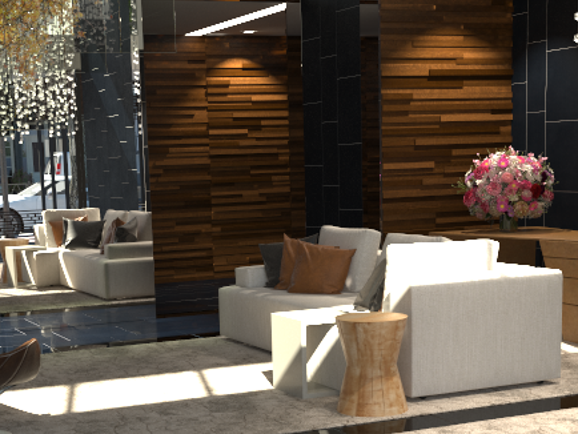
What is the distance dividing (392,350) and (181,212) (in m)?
7.61

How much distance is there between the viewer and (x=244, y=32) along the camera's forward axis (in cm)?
1345

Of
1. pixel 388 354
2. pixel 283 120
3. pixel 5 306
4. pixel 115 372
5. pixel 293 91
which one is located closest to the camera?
pixel 388 354

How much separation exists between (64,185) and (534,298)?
465 cm

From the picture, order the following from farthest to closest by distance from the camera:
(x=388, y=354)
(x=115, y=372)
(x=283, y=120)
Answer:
(x=283, y=120) → (x=115, y=372) → (x=388, y=354)

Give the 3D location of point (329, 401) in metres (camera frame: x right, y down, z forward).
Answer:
(0.23, 1.05, 6.47)

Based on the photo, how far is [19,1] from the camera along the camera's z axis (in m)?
8.74

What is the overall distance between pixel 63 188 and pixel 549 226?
4101 mm

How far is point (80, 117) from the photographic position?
9.90 m

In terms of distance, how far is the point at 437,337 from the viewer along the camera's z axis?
6.42 m

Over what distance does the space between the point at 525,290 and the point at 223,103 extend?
24.6 feet

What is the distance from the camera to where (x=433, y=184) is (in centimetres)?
986

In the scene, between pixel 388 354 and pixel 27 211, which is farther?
pixel 27 211

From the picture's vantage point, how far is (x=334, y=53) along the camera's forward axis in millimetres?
10259

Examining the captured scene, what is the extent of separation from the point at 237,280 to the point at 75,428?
297 centimetres

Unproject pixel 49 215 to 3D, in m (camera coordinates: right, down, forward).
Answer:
(-2.04, -0.01, 9.80)

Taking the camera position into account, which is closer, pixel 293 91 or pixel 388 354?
pixel 388 354

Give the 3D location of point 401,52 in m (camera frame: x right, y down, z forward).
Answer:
(0.90, -1.31, 9.66)

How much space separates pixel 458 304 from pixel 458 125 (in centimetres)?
373

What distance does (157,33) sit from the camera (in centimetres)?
922

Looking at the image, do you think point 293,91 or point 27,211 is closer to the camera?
point 27,211

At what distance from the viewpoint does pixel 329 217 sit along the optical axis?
34.3ft

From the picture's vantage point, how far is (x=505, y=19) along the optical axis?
10102 mm
